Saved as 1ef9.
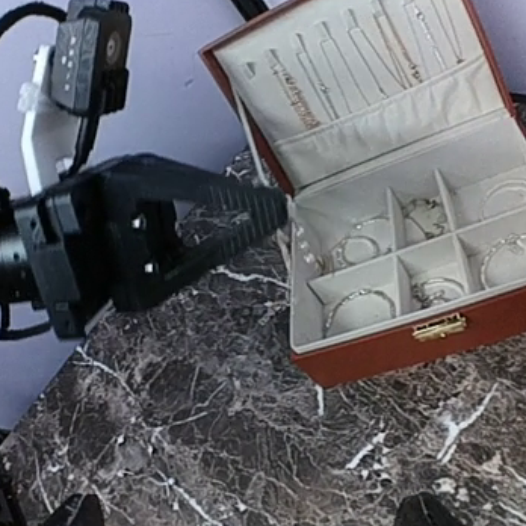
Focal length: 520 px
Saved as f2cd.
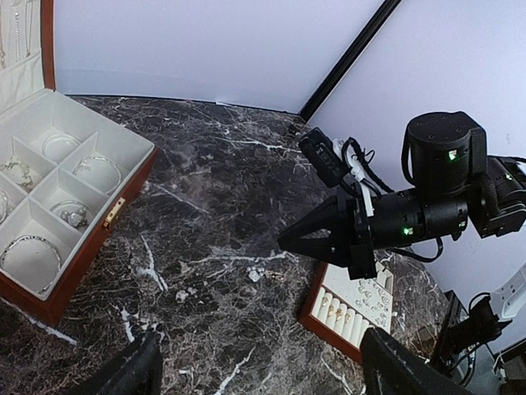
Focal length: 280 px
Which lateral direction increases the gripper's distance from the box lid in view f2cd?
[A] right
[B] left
A
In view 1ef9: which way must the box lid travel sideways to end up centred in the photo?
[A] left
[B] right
A
